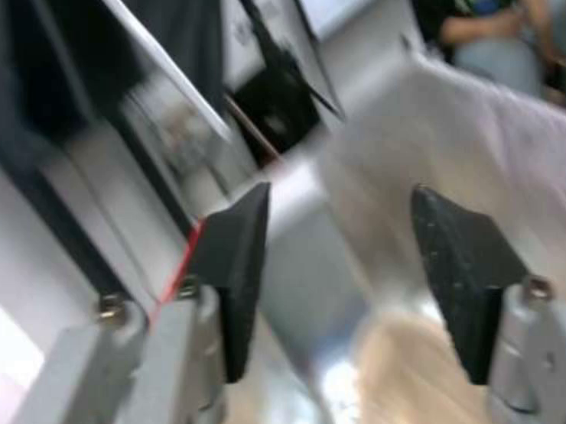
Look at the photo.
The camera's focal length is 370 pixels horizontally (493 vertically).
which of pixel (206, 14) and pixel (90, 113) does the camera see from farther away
pixel (206, 14)
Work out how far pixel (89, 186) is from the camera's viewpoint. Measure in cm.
104.7 centimeters
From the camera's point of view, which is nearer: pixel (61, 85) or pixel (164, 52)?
pixel (61, 85)
